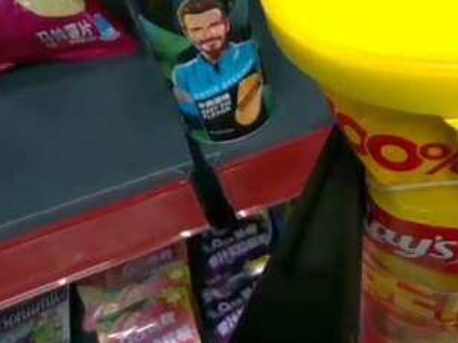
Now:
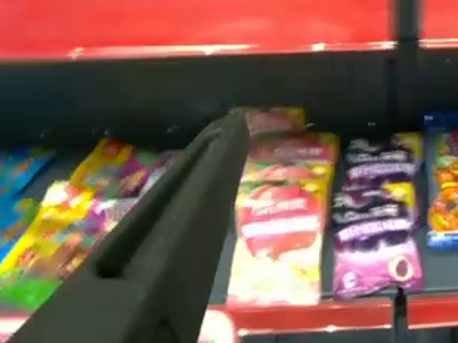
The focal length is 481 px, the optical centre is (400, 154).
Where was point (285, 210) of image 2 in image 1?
[154, 331]
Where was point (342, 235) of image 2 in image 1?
[221, 330]
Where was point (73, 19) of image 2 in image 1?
out of view
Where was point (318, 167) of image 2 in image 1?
[175, 271]
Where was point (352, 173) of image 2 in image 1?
[212, 264]
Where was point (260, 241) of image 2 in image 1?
out of view
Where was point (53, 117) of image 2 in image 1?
out of view
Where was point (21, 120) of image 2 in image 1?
out of view
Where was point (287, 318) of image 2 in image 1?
out of view
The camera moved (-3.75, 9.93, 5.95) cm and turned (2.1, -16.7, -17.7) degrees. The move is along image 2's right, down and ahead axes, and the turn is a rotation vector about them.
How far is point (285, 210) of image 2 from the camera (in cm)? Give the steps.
Same point in image 1: (154, 331)
Lens distortion: small
Without the rotation = (154, 331) rotated by (-2.1, 16.7, 17.7) degrees = (269, 275)
Parallax in y = 275 - 210 = 65 px
Pixels from centre = 275 - 154 = 121 px
Depth = (focal length * move down - pixels from centre * move ahead) / parallax = (481 * 9.93 - 121 * 5.95) / 65 = (4776.33 - 719.95) / 65 = 4056.38 / 65 = 62.4 cm
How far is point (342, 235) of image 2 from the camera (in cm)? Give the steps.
Same point in image 1: (221, 330)
Lens distortion: small
Without the rotation = (221, 330) rotated by (-2.1, 16.7, 17.7) degrees = (322, 298)
Parallax in y = 298 - 235 = 63 px
Pixels from centre = 298 - 154 = 144 px
Depth = (focal length * move down - pixels from centre * move ahead) / parallax = (481 * 9.93 - 144 * 5.95) / 63 = (4776.33 - 856.8) / 63 = 3919.53 / 63 = 62.2 cm
